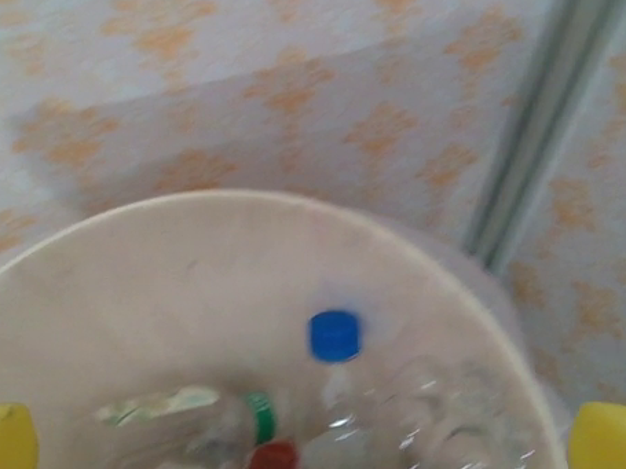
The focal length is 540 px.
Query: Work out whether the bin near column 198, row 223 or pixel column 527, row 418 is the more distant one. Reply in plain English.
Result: The bin near column 198, row 223 is the more distant one.
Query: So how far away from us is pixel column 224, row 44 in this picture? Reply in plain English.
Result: Its depth is about 31 cm.
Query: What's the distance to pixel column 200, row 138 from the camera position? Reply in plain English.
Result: Depth: 35 cm.
